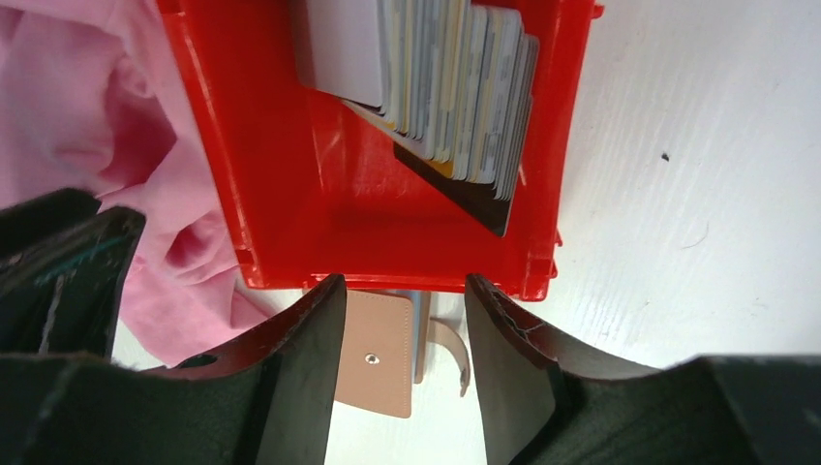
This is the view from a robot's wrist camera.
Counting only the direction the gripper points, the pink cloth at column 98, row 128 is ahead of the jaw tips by 0.05 m.
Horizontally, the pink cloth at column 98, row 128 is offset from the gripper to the left.
